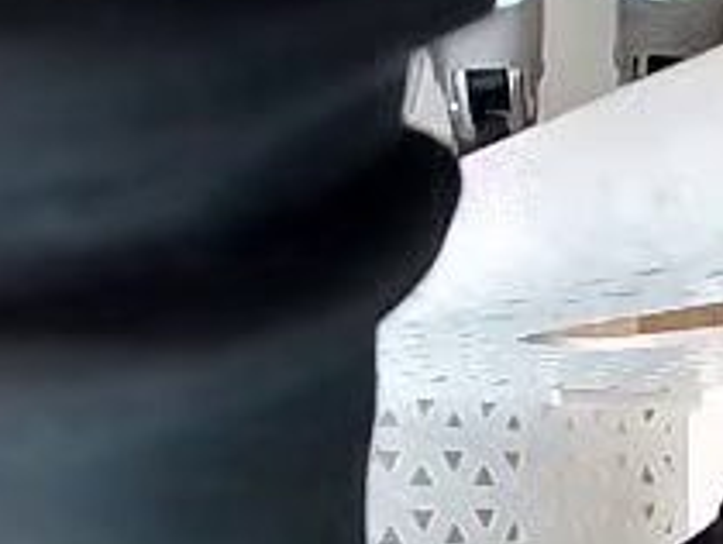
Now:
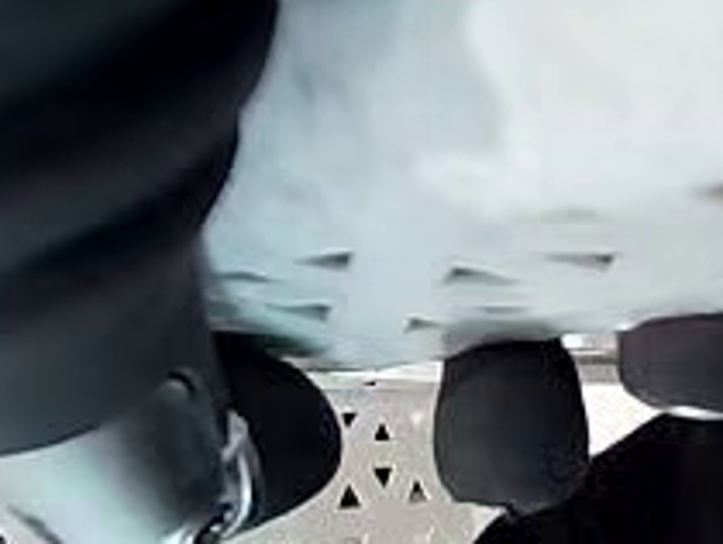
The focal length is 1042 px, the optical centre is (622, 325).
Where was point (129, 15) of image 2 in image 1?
on the gripper
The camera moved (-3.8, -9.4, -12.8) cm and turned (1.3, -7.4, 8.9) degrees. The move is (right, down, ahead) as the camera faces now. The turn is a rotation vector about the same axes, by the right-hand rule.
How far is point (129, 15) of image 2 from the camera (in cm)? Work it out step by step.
In image 1: it moves with the camera, so can't triangulate
Depth ≈ 4.9 cm
